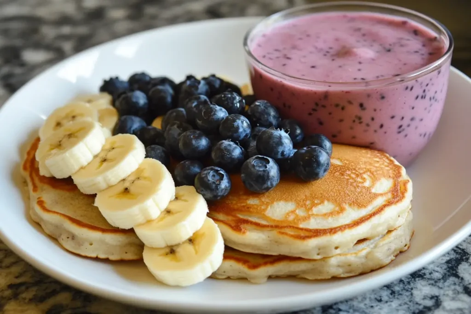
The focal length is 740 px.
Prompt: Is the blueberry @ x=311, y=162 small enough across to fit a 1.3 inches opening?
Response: yes

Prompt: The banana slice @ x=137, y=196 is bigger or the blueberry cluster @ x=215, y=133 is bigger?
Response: the blueberry cluster

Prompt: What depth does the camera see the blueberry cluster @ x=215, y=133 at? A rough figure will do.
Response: 14 inches

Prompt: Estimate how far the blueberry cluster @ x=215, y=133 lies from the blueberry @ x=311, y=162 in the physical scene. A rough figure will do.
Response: 2 inches

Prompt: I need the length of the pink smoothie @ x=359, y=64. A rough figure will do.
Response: 4 inches

